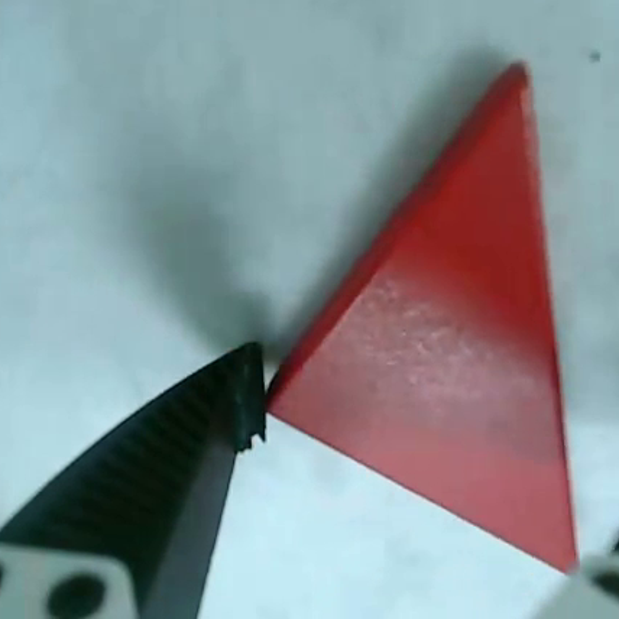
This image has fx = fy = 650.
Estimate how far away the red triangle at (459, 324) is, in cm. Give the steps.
Physical size ~ 4.0 cm
Opposite edges: (300, 340), (549, 316)
Size in the image = sqrt((549 - 300)**2 + (340 - 316)**2) = 250 px
Depth = focal length * physical size / size in the image = 650 * 4.0 / 250 = 10.4 cm
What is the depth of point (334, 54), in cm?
8.9
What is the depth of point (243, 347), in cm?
11.4
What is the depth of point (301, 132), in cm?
9.5
